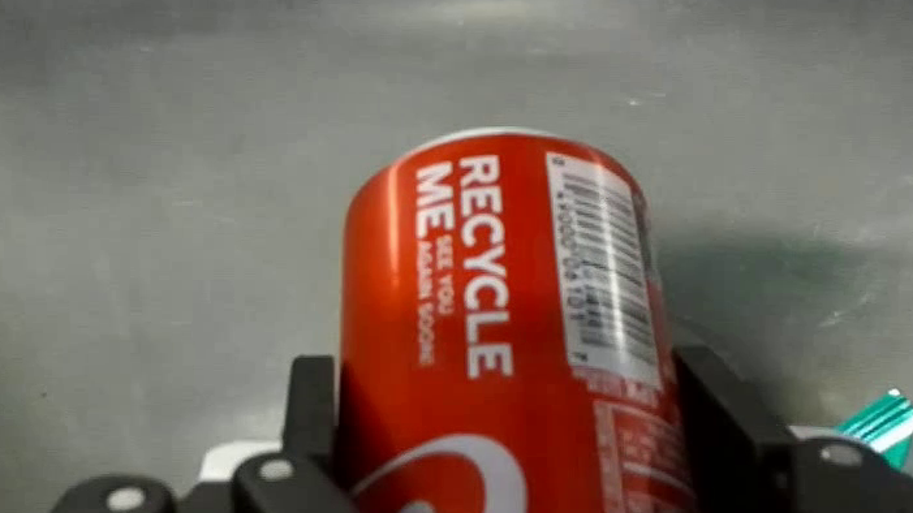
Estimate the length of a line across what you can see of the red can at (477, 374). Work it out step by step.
Actual size ≈ 5.1 cm
Opposite edges: (340, 385), (669, 361)
Apparent size = √((669 − 340)² + (385 − 361)²) = 330 px
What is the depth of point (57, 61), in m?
0.217
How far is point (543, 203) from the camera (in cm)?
15.0
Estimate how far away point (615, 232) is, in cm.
15.3
